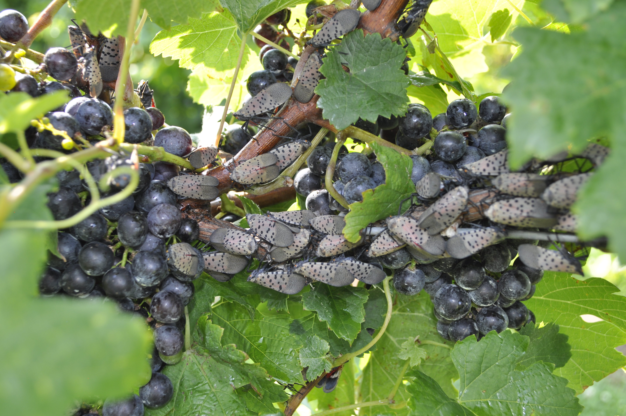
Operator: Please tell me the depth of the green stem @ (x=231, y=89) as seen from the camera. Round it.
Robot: Roughly 23 centimetres.
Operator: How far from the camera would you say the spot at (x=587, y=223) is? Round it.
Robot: Roughly 13 centimetres.
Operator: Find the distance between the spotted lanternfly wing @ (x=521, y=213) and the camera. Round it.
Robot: Roughly 17 centimetres.
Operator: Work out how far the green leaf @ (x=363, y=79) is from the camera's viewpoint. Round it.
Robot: Roughly 21 centimetres.
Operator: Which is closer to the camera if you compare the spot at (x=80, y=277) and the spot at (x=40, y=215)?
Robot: The spot at (x=40, y=215).
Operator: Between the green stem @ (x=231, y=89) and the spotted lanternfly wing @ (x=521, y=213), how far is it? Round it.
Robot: Roughly 13 centimetres.
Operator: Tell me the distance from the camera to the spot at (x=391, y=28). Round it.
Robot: Roughly 21 centimetres.
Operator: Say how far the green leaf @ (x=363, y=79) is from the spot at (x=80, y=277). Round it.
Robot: Roughly 12 centimetres.
